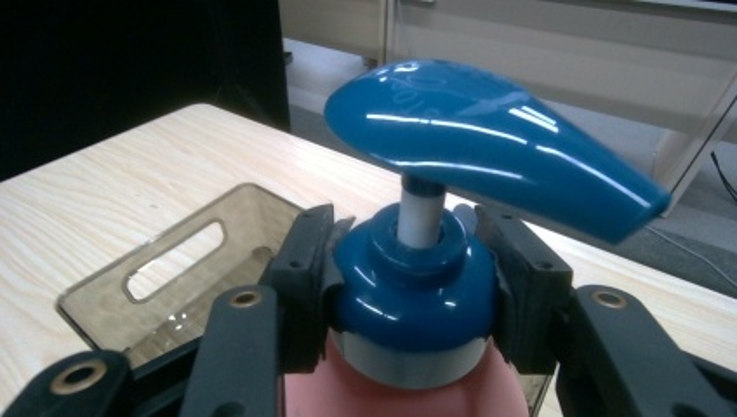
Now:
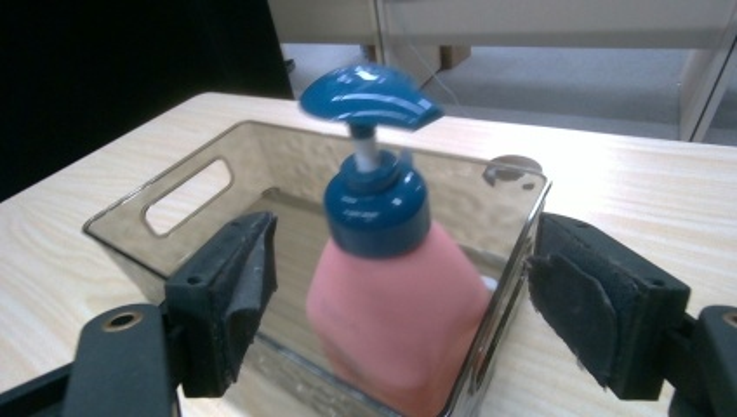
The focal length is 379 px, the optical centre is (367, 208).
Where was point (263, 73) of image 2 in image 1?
[261, 70]
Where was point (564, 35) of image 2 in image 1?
[561, 91]
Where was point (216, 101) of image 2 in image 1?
[212, 117]
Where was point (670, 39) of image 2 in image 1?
[656, 115]
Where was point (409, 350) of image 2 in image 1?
out of view
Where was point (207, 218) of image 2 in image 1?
[192, 279]
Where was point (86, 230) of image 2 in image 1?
[60, 303]
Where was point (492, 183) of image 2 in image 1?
hidden
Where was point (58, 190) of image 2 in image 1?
[24, 197]
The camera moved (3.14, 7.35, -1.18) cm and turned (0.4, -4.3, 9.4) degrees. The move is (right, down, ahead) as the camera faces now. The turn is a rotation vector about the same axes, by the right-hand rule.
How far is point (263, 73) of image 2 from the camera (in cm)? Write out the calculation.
Match in image 1: (261, 70)
Lens distortion: small
Without the rotation = (261, 70) rotated by (-0.4, 4.3, -9.4) degrees = (271, 92)
Parallax in y = 92 - 73 = 19 px
Pixels from centre = 92 - 208 = -116 px
Depth = (focal length * move down - pixels from centre * move ahead) / parallax = (379 * 7.35 - (-116) * (-1.18)) / 19 = (2785.65 - 136.88) / 19 = 2648.77 / 19 = 139.4 cm
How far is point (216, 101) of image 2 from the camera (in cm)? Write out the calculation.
Match in image 1: (212, 117)
Lens distortion: small
Without the rotation = (212, 117) rotated by (-0.4, 4.3, -9.4) degrees = (232, 146)
Parallax in y = 146 - 101 = 45 px
Pixels from centre = 146 - 208 = -62 px
Depth = (focal length * move down - pixels from centre * move ahead) / parallax = (379 * 7.35 - (-62) * (-1.18)) / 45 = (2785.65 - 73.16) / 45 = 2712.49 / 45 = 60.3 cm
